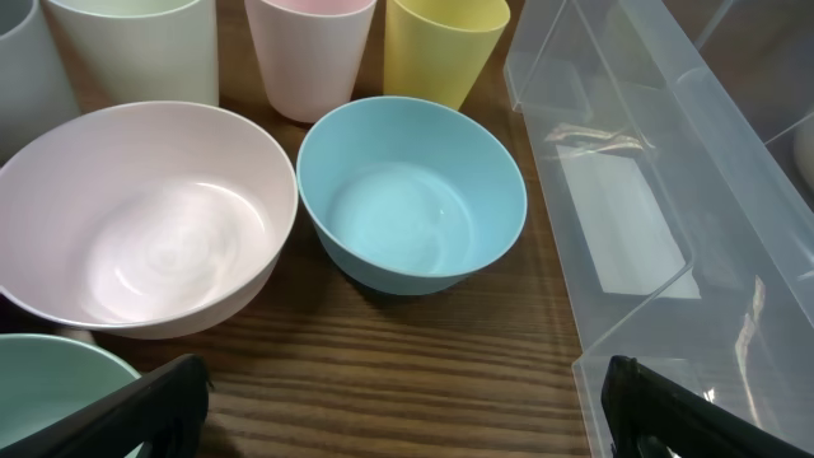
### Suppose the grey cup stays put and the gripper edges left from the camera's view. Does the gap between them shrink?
yes

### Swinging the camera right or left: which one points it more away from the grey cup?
right

